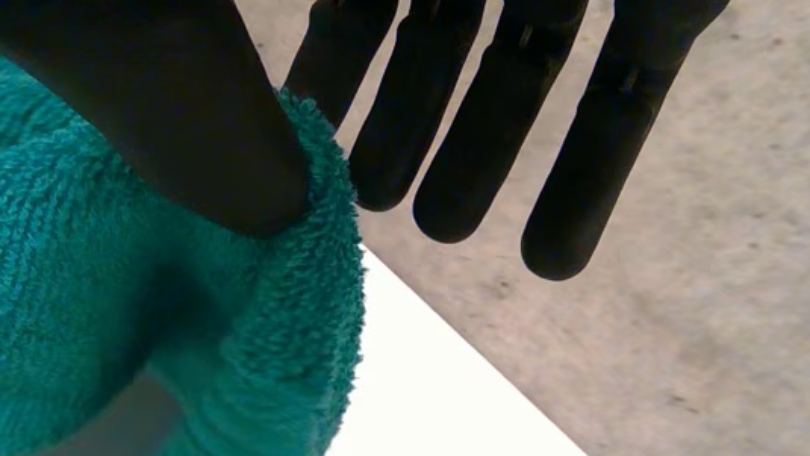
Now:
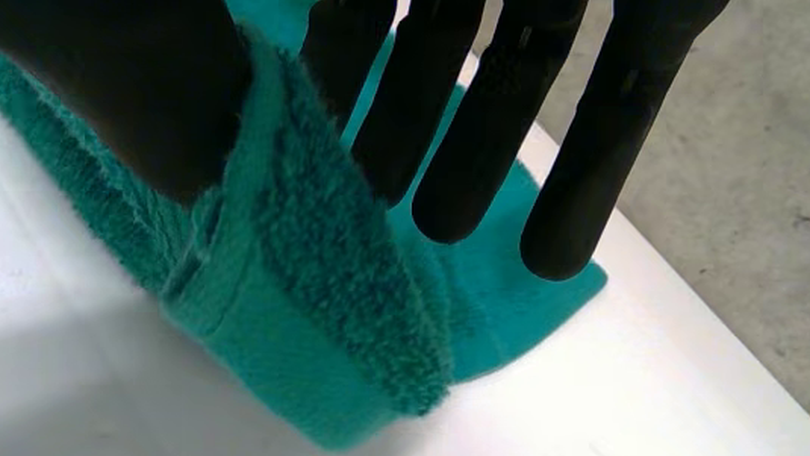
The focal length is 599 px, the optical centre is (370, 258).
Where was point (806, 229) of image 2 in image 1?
[679, 407]
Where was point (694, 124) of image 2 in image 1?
[574, 319]
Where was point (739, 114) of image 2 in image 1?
[609, 311]
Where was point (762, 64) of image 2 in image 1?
[620, 270]
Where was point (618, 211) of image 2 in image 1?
[521, 395]
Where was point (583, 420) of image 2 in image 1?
out of view
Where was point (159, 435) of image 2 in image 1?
out of view
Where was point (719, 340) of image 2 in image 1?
out of view
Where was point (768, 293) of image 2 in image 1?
out of view
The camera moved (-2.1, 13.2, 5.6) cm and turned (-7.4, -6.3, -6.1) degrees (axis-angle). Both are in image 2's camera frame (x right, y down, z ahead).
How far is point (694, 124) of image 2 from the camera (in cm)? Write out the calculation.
Match in image 1: (574, 319)
Lens distortion: small
With the camera's turn undone = (574, 319) rotated by (7.4, 6.3, 6.1) degrees = (645, 268)
Shift in y = 268 - 124 = 144 px
Pixels from centre = 268 - 258 = 10 px
Depth = (focal length * move down - pixels from centre * move ahead) / shift = (599 * 13.2 - 10 * 5.6) / 144 = (7906.8 - 56) / 144 = 7850.8 / 144 = 54.5 cm
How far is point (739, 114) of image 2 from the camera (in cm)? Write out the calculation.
Match in image 1: (609, 311)
Lens distortion: small
With the camera's turn undone = (609, 311) rotated by (7.4, 6.3, 6.1) degrees = (684, 264)
Shift in y = 264 - 114 = 150 px
Pixels from centre = 264 - 258 = 6 px
Depth = (focal length * move down - pixels from centre * move ahead) / shift = (599 * 13.2 - 6 * 5.6) / 150 = (7906.8 - 33.6) / 150 = 7873.2 / 150 = 52.5 cm
